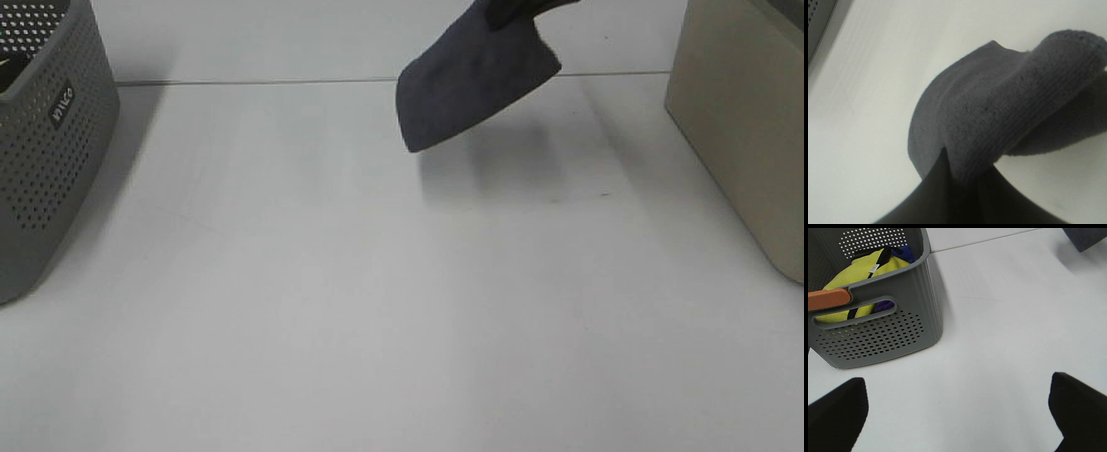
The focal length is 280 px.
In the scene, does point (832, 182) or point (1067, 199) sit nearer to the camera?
point (1067, 199)

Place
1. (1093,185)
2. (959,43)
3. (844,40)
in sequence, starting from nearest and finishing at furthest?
(1093,185), (959,43), (844,40)

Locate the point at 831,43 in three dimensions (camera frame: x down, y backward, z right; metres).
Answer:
(-0.105, -0.424, -0.186)

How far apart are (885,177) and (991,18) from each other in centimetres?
23.6

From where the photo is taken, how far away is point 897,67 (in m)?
0.377

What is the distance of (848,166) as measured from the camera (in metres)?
0.383

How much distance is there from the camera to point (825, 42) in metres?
0.429

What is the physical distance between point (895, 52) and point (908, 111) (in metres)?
0.085

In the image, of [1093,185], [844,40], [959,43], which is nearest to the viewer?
[1093,185]

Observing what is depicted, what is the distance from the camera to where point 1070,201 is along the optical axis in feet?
0.932

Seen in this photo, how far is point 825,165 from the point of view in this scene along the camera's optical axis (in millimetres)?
396

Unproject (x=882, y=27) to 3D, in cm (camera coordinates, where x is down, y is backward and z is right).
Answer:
(-12.0, -39.4, -10.3)

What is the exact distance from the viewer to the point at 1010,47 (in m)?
0.323

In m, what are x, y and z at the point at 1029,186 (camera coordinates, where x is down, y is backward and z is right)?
(0.077, -0.299, 0.077)

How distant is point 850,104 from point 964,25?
19.1 cm

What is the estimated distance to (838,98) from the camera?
40.6cm

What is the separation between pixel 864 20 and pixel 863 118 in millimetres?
143

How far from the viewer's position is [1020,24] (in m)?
0.323

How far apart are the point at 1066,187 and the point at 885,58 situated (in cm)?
27.5

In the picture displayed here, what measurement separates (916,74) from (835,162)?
0.166m

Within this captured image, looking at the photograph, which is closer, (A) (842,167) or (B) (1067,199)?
(B) (1067,199)

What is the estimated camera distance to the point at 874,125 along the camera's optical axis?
0.377 meters

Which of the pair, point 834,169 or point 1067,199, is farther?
point 834,169
